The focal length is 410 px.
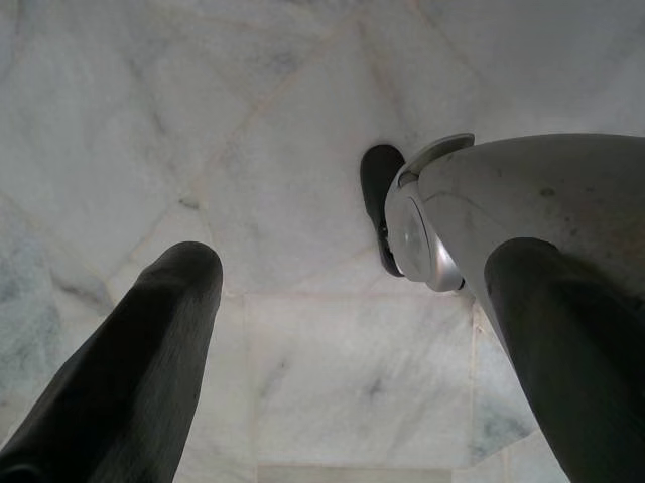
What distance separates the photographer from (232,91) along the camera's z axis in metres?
0.535

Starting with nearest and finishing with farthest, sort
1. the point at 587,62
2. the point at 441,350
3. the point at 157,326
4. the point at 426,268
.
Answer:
the point at 157,326 → the point at 426,268 → the point at 587,62 → the point at 441,350

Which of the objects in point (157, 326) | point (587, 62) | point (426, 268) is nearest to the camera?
point (157, 326)

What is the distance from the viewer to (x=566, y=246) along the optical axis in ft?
0.333

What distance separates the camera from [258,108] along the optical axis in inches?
21.18

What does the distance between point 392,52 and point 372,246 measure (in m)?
0.255

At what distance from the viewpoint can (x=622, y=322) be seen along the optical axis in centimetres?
6.4

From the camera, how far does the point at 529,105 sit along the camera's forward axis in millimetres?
516

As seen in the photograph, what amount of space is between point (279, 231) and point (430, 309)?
0.245m

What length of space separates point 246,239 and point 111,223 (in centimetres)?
19.8

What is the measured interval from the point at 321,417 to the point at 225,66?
0.531 m

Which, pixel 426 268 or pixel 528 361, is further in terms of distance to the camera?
pixel 426 268

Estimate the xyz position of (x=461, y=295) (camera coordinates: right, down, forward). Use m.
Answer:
(0.194, 0.080, 0.581)

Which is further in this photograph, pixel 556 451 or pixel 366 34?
pixel 366 34

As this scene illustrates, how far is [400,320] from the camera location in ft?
1.949

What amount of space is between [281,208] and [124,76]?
273mm

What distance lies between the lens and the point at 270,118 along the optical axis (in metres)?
0.540

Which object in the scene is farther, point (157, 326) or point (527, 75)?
point (527, 75)

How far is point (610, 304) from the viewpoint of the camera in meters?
0.068

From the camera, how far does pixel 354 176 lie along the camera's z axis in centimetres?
55.2

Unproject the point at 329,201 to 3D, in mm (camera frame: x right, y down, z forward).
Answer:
(4, -53, 561)

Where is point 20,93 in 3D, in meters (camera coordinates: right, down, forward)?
(-0.416, -0.201, 0.548)

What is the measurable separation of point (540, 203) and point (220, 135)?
19.42 inches
